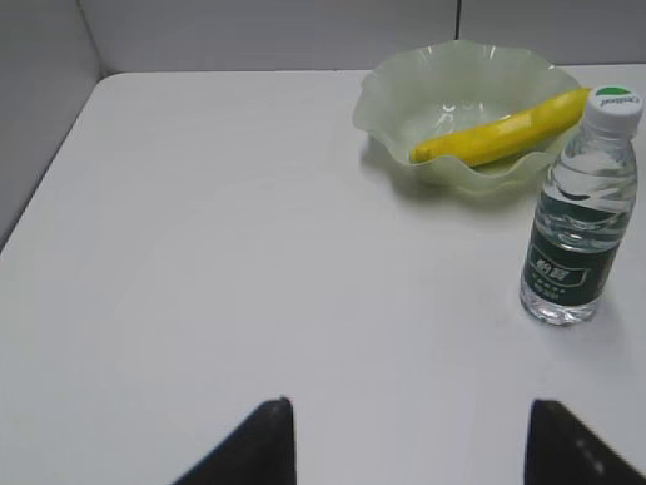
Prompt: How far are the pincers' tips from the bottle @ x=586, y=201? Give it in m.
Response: 0.280

